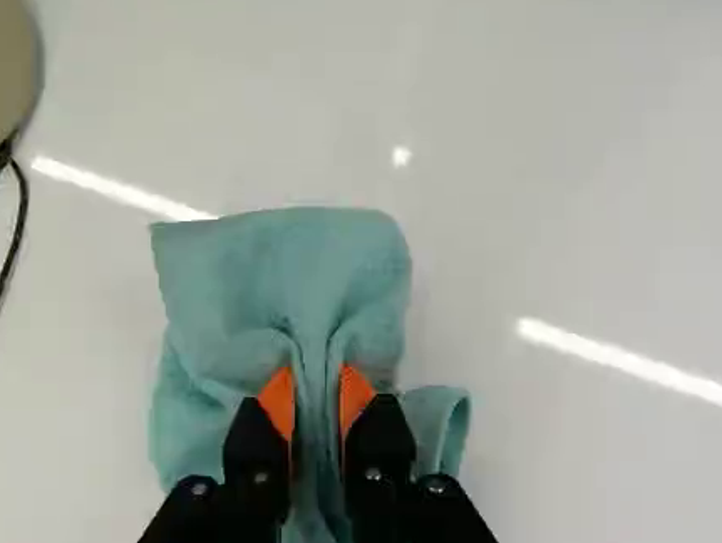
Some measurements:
1. Does the camera see the spot at pixel (x=608, y=2) at a greater distance than the white table at (x=600, y=200)? (Y/N)
Y
2. depth check: the spot at pixel (x=603, y=488) beyond the spot at pixel (x=362, y=109)? (Y/N)
N
3. Which is closest to the camera between the spot at pixel (x=682, y=29) and the spot at pixel (x=305, y=198)? Reply in plain English.
Between the spot at pixel (x=305, y=198) and the spot at pixel (x=682, y=29), the nearer to the camera turns out to be the spot at pixel (x=305, y=198).
4. The spot at pixel (x=305, y=198) and the white table at (x=600, y=200): distance? Reply in plain English.
The white table at (x=600, y=200) lies at a distance from the spot at pixel (x=305, y=198) of about 20.0 cm.
